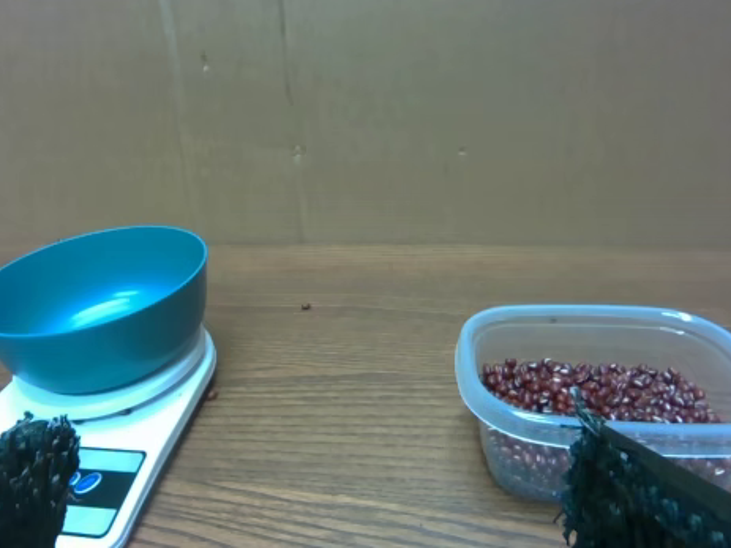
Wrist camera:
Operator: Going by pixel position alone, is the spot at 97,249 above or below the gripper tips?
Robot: Above
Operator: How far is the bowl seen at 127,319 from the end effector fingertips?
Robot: About 25.1 cm
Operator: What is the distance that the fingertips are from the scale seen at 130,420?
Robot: About 28.8 cm
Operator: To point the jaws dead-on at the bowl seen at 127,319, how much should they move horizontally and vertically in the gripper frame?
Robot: Left 12.4 cm, down 9.2 cm
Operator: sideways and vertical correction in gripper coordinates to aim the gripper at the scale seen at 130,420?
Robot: Left 13.3 cm, down 16.7 cm
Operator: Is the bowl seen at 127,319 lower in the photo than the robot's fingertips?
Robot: No
